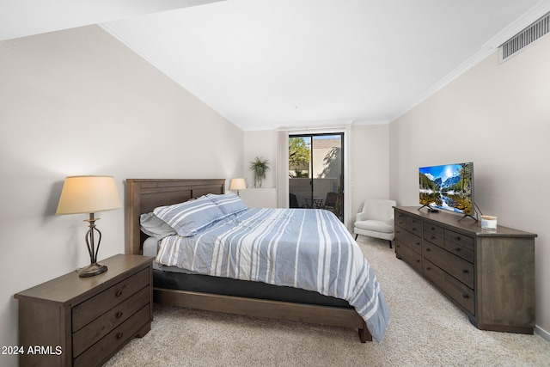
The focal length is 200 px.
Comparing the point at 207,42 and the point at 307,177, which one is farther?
the point at 307,177

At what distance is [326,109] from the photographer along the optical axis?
3947mm

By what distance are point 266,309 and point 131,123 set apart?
219 centimetres

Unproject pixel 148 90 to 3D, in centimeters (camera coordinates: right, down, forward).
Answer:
(-140, -103, 222)

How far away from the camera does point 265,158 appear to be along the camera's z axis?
5.21 metres

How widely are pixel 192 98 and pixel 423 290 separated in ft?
12.9

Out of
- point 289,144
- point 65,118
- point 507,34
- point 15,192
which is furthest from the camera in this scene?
point 289,144

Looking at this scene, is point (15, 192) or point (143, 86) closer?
point (15, 192)

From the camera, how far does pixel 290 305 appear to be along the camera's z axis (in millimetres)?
1653

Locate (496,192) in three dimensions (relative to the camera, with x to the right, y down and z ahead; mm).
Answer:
(2257, 88, 2041)

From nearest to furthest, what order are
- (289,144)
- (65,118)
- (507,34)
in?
(65,118) → (507,34) → (289,144)

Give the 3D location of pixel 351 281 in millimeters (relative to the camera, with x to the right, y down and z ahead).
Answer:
(583, 751, 1533)

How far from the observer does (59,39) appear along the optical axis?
144 centimetres

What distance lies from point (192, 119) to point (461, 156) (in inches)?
144

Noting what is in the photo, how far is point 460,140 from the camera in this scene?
251 centimetres

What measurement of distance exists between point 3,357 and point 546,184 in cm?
391

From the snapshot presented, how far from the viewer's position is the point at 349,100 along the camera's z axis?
3531 mm

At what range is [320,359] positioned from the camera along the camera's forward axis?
1446mm

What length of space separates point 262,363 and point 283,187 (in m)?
3.84

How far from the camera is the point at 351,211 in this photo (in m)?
4.78

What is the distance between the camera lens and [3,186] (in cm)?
117

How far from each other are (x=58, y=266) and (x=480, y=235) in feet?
10.8
